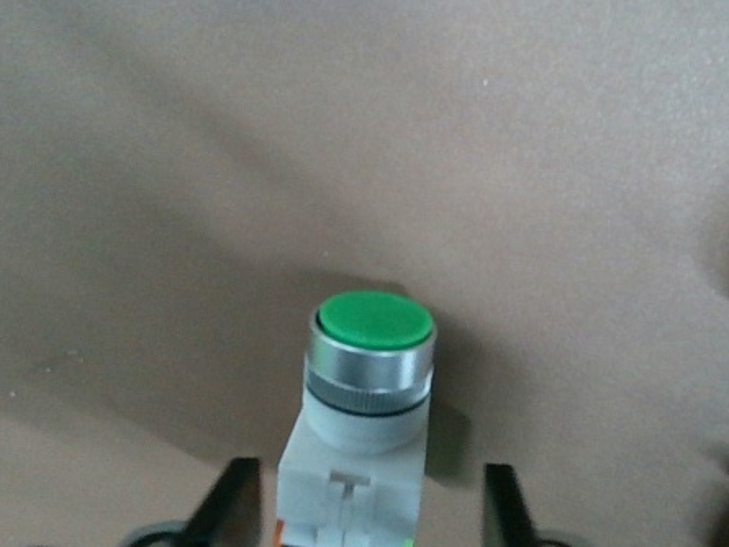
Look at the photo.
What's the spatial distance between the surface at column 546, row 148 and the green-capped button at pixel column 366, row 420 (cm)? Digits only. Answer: 6.8
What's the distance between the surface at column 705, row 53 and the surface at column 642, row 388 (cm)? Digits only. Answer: 7.8
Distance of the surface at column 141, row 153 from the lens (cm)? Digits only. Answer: 14.5
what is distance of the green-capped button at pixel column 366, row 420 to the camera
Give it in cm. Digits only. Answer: 12.6
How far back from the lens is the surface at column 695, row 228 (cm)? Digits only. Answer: 13.4
